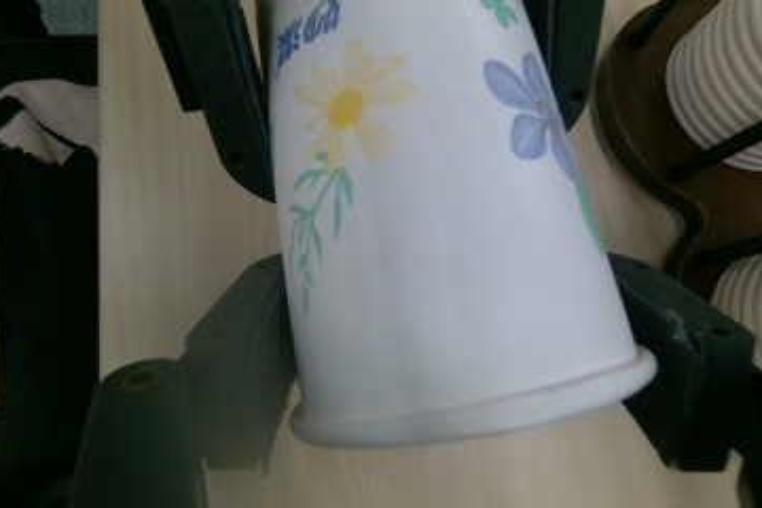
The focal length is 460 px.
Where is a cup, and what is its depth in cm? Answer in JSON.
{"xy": [462, 331], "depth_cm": 5.0}
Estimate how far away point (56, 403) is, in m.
0.208
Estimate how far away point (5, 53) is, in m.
0.298
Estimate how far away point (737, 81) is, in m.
0.167
